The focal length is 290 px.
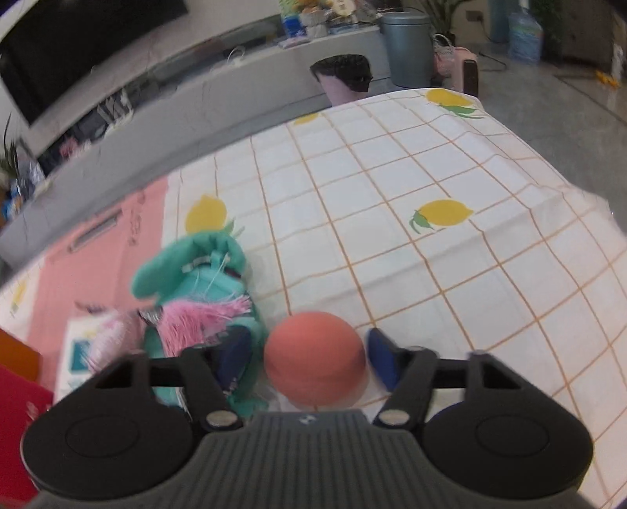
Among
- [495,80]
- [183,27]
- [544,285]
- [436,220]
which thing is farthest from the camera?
[495,80]

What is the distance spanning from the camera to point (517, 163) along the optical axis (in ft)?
0.719

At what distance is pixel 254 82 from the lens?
1.236 meters

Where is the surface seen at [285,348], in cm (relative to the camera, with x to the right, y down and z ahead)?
(-1.0, 3.6, 12.0)

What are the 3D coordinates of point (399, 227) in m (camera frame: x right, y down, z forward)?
(0.069, -0.027, 0.217)

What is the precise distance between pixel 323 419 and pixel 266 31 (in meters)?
1.786

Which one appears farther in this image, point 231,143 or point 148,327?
point 231,143

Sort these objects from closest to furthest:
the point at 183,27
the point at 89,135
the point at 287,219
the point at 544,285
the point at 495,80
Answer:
1. the point at 544,285
2. the point at 287,219
3. the point at 183,27
4. the point at 495,80
5. the point at 89,135

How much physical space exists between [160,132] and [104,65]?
0.612 m

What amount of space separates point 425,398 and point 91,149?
5.909 ft

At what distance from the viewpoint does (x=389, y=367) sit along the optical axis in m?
0.098

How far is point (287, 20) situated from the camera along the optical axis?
1.181 m

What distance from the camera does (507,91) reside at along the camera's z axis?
1.075 m

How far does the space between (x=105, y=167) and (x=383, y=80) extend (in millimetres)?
1609

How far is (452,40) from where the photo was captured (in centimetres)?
118.0

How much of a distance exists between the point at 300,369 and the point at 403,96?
0.373m

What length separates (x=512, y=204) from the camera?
0.636 feet

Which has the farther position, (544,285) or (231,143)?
(231,143)

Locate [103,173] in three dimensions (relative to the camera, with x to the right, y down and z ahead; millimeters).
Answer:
(-1178, -518, 1332)

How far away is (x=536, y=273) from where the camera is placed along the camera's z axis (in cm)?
16.1

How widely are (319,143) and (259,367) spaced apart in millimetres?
243

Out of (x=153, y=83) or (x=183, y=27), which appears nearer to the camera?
(x=183, y=27)

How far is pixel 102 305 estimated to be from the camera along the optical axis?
25.3 centimetres
